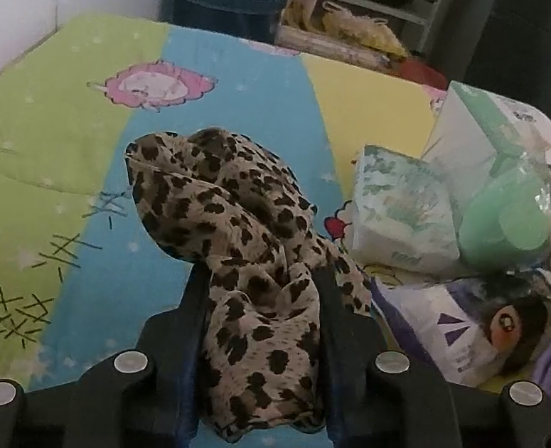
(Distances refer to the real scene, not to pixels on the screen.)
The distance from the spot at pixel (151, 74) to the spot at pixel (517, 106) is 262mm.
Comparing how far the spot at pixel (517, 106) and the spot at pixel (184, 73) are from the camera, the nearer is the spot at pixel (517, 106).
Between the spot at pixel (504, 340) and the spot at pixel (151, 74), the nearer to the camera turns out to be the spot at pixel (504, 340).
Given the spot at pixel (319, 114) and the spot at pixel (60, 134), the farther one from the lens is the spot at pixel (319, 114).
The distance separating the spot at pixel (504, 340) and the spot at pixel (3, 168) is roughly 251mm.
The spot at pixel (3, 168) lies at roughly 199mm from the camera.
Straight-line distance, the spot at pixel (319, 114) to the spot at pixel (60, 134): 183mm.
